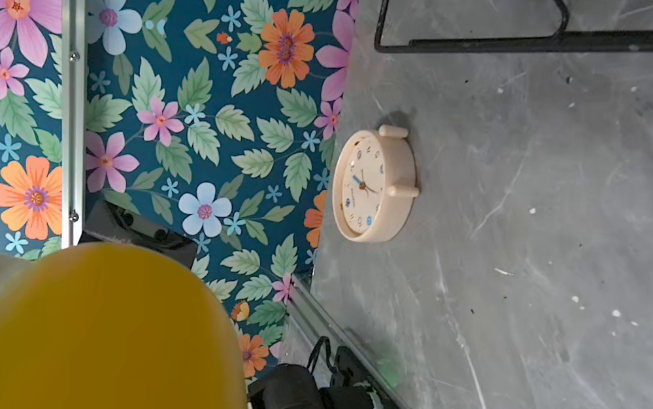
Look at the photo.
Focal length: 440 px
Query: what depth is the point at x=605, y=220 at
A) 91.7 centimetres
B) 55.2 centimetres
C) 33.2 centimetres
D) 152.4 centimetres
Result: C
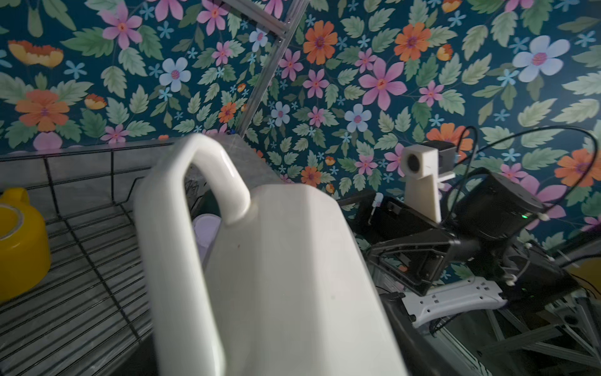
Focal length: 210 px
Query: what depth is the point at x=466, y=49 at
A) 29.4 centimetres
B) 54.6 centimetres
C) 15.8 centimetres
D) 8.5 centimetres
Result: B
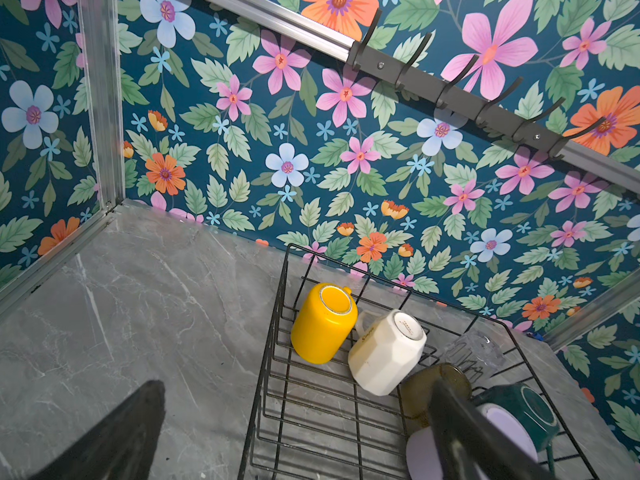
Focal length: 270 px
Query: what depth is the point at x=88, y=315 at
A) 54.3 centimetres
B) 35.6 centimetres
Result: B
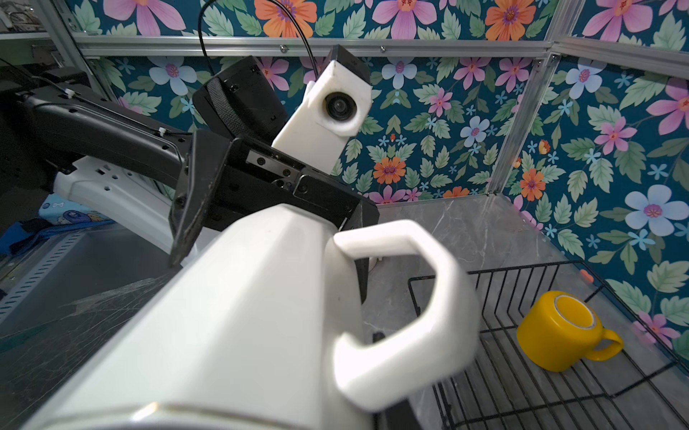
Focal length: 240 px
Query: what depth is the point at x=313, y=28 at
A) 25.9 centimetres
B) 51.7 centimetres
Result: B
